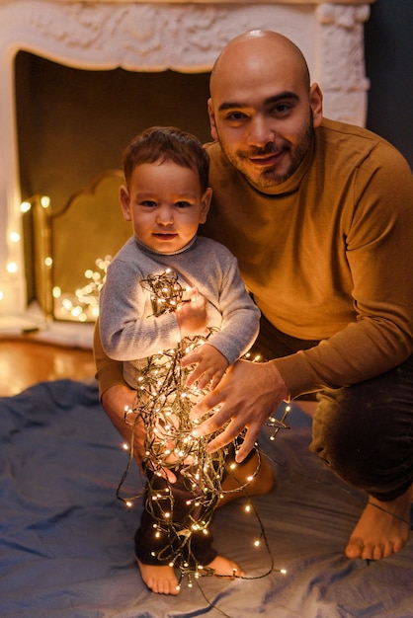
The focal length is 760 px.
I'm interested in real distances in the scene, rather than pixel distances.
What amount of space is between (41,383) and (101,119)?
1220 millimetres

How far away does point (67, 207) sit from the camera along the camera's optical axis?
3.00 meters

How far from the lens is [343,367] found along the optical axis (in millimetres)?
1504

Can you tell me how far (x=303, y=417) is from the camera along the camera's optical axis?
2268 millimetres

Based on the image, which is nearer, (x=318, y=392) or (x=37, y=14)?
(x=318, y=392)

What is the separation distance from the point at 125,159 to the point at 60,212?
1.60 m

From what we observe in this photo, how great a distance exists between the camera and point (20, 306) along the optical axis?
3.19 meters

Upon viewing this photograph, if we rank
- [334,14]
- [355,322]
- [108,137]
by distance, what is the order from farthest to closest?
[108,137] > [334,14] > [355,322]

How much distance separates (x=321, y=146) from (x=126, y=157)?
16.3 inches

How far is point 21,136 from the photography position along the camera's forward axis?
121 inches

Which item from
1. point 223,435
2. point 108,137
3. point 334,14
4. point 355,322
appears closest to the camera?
point 223,435

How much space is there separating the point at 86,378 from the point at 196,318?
1336 millimetres

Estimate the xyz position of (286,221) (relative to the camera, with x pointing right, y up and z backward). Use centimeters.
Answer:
(17, 19, -161)

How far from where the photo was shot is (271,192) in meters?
1.58

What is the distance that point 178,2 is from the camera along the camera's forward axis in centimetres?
264

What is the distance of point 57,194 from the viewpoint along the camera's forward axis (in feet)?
10.6

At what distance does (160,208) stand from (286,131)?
0.30 metres

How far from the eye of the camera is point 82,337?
305 centimetres

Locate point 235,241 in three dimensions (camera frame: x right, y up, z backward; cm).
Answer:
(6, 15, -167)

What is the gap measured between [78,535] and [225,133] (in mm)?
955

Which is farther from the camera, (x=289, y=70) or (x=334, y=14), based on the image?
(x=334, y=14)

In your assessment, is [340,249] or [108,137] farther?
[108,137]

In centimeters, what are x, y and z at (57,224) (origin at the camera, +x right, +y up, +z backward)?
(-61, 35, -313)
